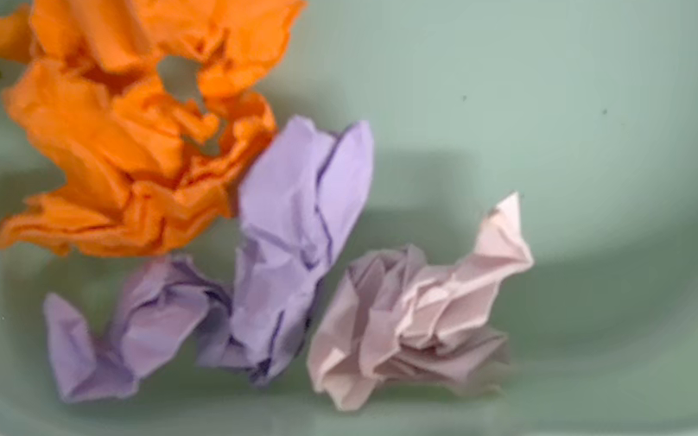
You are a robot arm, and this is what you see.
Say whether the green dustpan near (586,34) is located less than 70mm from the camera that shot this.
Nope

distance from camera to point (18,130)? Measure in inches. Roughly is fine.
4in

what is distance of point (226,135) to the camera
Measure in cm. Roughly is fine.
10cm

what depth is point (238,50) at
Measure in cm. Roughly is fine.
10cm

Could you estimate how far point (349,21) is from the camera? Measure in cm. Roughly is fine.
10cm

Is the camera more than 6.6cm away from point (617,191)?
Yep

